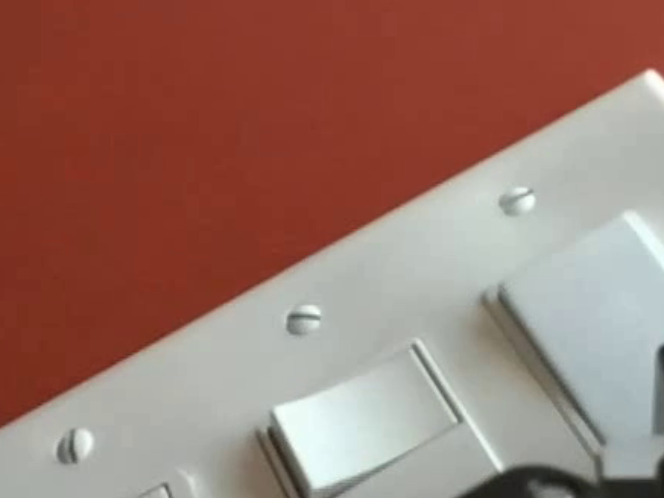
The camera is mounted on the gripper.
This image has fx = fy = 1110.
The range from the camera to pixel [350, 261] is 8.7 in.
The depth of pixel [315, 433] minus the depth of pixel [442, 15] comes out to -2.1 in.
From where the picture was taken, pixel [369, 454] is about 7.7 in away.
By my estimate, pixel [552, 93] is 9.1 in from the camera.
